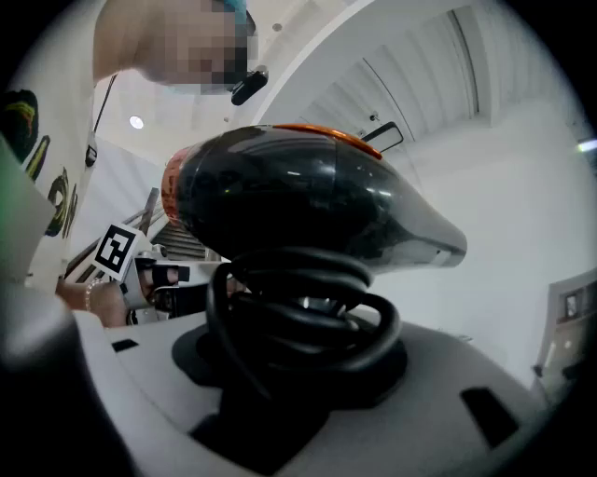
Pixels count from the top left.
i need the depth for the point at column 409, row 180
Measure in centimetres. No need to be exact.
113 cm

